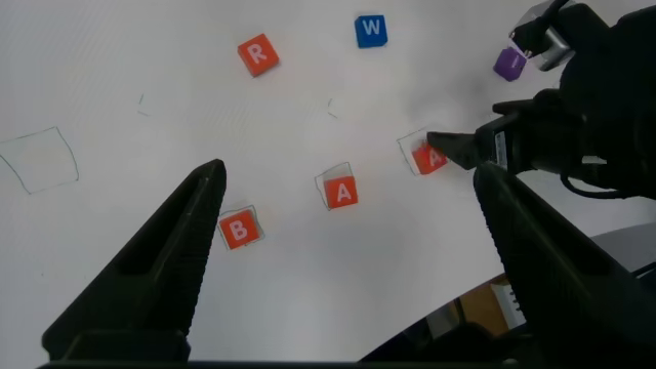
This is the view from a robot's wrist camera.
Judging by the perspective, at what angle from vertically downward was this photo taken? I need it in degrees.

17°

